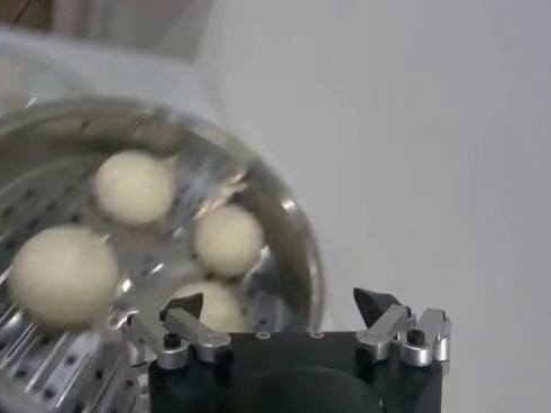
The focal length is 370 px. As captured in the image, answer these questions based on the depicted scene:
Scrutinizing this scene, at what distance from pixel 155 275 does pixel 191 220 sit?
77mm

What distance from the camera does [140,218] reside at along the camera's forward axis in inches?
13.53

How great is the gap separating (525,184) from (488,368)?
0.22 m

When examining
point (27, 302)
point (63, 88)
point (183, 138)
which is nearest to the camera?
point (27, 302)

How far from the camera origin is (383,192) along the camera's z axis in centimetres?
54.6

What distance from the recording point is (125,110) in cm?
35.5

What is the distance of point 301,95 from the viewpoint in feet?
2.14

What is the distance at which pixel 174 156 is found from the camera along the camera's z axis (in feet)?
1.35

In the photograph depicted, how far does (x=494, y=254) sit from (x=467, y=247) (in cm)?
3.1

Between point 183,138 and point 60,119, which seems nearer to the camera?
point 60,119

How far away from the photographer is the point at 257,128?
748 mm

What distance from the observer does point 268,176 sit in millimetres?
413

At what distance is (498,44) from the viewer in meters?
0.42

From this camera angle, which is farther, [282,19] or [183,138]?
[282,19]

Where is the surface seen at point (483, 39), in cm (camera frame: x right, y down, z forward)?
(23.8, -19.1, 43.1)

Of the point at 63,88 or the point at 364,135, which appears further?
the point at 63,88

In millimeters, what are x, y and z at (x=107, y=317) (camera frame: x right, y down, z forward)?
(-137, 90, 293)

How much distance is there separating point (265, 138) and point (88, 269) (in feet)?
1.69

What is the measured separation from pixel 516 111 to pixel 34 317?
1.644ft

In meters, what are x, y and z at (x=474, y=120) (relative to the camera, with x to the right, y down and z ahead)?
(0.235, -0.101, 0.444)

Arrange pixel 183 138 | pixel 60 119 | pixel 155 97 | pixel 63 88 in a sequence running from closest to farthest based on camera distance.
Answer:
pixel 60 119, pixel 183 138, pixel 63 88, pixel 155 97

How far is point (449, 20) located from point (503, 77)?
0.331ft

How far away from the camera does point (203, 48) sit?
2.862ft
